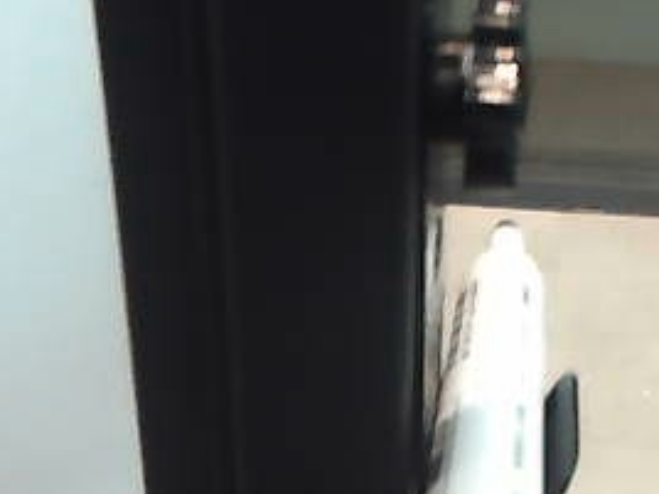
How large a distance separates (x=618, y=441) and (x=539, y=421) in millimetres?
1303

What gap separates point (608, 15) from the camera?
173.1 centimetres

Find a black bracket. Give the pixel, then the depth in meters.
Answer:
[490,89], 0.118 meters

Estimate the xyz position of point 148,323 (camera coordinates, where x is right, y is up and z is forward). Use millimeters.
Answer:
(-21, -9, 141)

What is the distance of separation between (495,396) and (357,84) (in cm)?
5.6

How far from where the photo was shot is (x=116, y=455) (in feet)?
0.52

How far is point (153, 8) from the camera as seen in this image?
117 mm

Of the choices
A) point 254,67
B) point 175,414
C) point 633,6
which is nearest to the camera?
point 254,67

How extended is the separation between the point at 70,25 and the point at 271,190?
0.03 m

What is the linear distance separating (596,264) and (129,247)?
167.5 centimetres

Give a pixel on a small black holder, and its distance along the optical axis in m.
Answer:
[556,441], 0.149 m

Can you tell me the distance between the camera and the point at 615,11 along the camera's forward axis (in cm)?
172.4

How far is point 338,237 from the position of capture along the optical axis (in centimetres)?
11.8

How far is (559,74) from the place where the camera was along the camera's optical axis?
180.0 centimetres

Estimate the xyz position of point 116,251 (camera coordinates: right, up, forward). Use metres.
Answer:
(-0.025, 0.000, 0.141)

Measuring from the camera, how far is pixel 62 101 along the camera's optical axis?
5.20 inches

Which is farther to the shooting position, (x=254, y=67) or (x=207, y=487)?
(x=207, y=487)

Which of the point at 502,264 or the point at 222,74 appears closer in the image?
the point at 222,74

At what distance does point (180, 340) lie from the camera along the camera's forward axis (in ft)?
0.45
